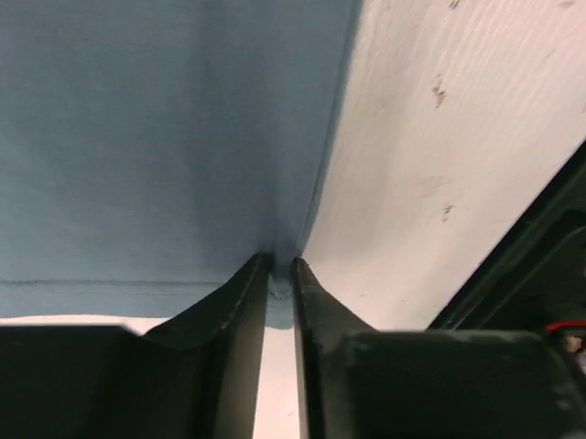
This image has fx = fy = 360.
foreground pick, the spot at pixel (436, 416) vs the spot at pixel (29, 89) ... spot at pixel (436, 416)
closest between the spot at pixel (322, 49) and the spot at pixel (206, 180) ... spot at pixel (322, 49)
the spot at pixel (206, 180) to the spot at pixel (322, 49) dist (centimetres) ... 6
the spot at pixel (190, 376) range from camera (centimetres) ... 5
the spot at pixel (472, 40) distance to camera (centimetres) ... 10
